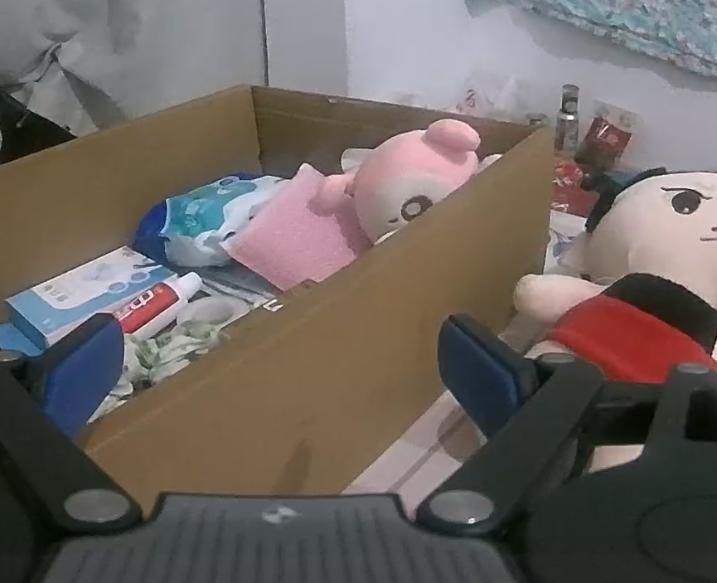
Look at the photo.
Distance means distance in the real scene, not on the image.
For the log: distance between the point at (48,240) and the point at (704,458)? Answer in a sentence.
The estimated distance from the point at (704,458) to the point at (48,240) is 36.8 cm.
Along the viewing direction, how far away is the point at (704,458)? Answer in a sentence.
The camera's distance to the point at (704,458) comes out to 6.7 cm.
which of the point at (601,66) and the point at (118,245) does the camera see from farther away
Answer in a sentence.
Of the point at (601,66) and the point at (118,245), the one with the larger depth is the point at (601,66).
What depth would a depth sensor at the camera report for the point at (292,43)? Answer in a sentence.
The distance from the camera to the point at (292,43) is 157.5 cm.
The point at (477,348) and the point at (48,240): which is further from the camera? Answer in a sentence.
Depth comparison of the point at (477,348) and the point at (48,240): the farther is the point at (48,240).
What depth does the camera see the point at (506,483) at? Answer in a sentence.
The point at (506,483) has a depth from the camera of 6.6 cm.
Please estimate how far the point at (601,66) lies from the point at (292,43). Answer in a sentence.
The distance of the point at (601,66) from the point at (292,43) is about 88.4 cm.
